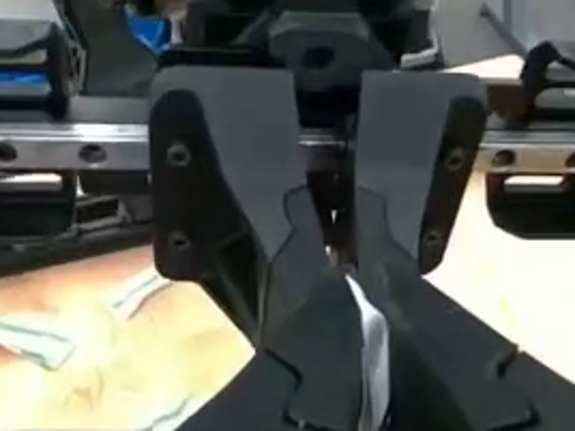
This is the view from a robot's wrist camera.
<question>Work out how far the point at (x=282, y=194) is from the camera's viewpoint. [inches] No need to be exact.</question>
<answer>5 inches</answer>
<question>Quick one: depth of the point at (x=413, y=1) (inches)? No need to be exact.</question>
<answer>7 inches</answer>
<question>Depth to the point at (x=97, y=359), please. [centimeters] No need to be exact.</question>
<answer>51 centimeters</answer>
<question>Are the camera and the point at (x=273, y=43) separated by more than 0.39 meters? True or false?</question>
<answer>False</answer>
